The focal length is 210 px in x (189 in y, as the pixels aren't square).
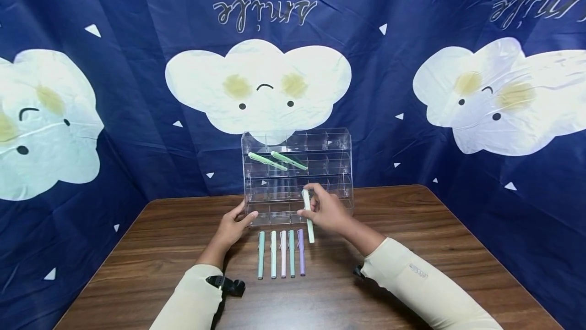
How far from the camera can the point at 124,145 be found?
2.025ft

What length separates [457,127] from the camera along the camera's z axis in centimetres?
64.6

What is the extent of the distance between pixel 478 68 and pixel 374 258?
0.578 meters

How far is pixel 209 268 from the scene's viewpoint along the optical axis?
45.6cm

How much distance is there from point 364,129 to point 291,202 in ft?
1.140

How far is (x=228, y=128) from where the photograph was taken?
62.4cm

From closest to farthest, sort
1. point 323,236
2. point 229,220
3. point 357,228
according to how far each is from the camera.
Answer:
1. point 357,228
2. point 229,220
3. point 323,236

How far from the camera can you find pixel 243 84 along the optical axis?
56.9cm

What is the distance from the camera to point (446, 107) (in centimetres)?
65.1

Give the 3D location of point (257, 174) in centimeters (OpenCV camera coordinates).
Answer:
(-14.9, 3.8, 73.8)

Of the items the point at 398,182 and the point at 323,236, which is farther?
the point at 398,182

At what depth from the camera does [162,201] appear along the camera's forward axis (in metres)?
0.762

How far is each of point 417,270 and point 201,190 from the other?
0.679m

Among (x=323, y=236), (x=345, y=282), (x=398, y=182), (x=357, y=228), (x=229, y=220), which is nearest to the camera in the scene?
(x=357, y=228)

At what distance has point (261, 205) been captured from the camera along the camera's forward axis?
72.6cm

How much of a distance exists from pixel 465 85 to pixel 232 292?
2.699 ft

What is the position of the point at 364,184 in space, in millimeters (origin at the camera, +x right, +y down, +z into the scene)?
(239, 83, 811)

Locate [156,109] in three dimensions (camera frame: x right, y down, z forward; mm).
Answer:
(-382, -161, 567)

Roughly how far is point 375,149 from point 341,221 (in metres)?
0.369

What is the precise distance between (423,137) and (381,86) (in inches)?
9.72

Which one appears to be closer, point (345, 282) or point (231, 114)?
point (345, 282)

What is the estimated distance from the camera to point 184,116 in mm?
580

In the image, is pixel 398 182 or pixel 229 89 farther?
pixel 398 182
